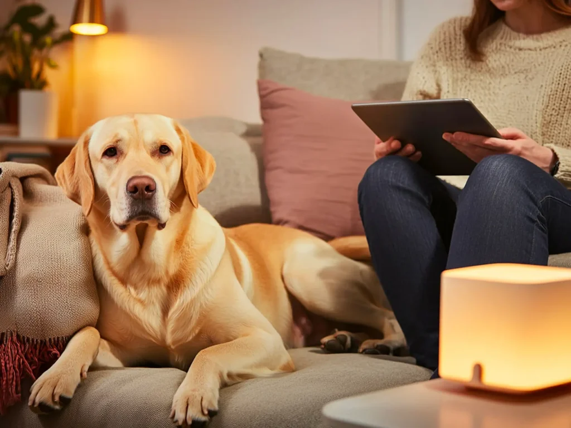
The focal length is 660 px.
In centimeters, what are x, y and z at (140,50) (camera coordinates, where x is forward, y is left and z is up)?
(337, 74, 83)

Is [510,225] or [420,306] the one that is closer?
[510,225]

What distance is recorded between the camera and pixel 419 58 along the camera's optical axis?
73.4 inches

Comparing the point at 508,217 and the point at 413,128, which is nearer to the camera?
the point at 508,217

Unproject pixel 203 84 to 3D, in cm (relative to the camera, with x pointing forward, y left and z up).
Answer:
(324, 40, 63)

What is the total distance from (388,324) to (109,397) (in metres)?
0.78

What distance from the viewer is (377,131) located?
1.46 meters

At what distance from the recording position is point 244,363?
125 cm

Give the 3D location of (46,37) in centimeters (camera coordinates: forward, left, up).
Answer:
(350, 126, 94)

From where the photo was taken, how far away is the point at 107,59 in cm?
349

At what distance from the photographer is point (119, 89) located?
3473 mm

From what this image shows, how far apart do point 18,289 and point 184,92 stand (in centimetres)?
218

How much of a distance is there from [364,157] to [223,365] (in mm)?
933

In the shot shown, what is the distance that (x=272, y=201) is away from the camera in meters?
1.96

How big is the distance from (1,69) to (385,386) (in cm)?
317

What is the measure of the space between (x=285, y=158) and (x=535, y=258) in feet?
3.05

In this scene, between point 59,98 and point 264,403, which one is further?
point 59,98

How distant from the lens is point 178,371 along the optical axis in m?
1.26

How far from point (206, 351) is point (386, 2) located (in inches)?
78.4

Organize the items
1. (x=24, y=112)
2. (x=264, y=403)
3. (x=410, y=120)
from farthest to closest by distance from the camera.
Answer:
1. (x=24, y=112)
2. (x=410, y=120)
3. (x=264, y=403)

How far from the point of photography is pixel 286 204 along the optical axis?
6.31 feet

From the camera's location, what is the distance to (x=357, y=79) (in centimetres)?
218

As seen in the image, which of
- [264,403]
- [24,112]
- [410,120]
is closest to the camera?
[264,403]
